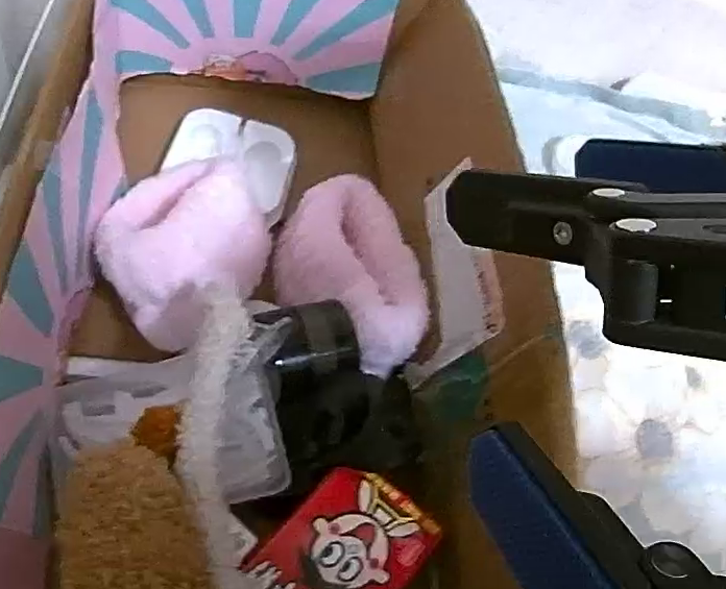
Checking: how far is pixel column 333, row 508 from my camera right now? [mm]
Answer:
217
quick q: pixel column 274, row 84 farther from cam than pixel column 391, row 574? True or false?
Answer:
true
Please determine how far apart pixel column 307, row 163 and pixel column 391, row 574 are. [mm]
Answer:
202
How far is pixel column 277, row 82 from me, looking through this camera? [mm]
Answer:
335
